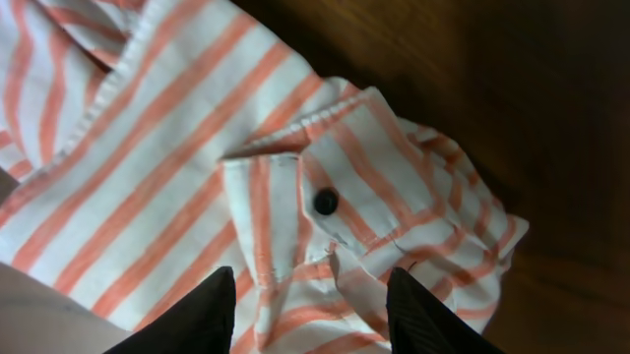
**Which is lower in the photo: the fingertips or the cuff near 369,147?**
the fingertips

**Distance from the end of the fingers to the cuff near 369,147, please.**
3.5 inches

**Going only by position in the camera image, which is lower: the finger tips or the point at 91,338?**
the point at 91,338

